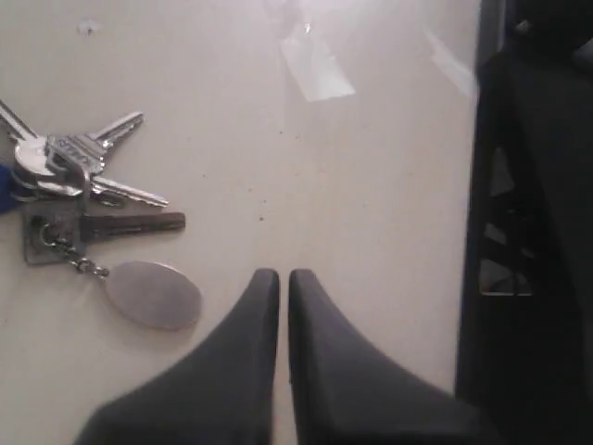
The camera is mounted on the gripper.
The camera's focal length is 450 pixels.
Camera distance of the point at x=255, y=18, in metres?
about 0.268 metres

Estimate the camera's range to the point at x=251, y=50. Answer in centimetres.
about 25.6 centimetres

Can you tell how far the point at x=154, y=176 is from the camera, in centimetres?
about 21.3 centimetres

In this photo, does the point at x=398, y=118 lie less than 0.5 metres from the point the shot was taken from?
yes

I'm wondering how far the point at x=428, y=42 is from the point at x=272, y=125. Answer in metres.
about 0.134 metres

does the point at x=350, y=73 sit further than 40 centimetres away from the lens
no

